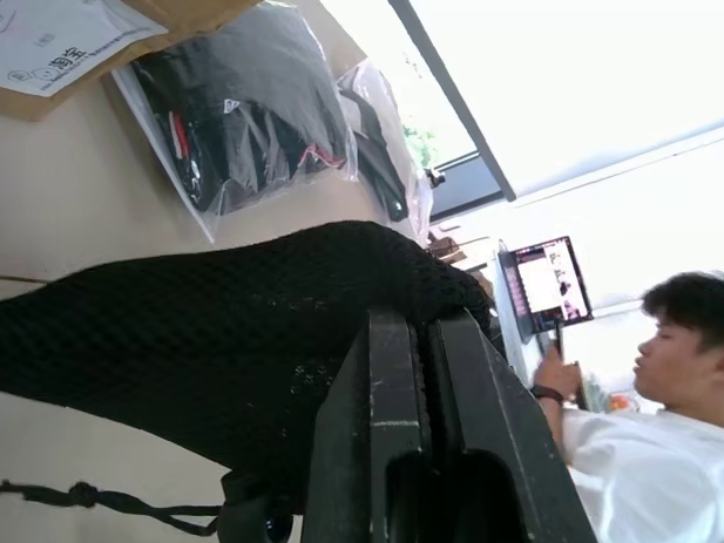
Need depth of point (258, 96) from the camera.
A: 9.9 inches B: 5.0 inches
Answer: A
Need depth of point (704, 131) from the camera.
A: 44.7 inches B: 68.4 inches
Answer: A
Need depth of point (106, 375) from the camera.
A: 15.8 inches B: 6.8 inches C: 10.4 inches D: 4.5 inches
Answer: D
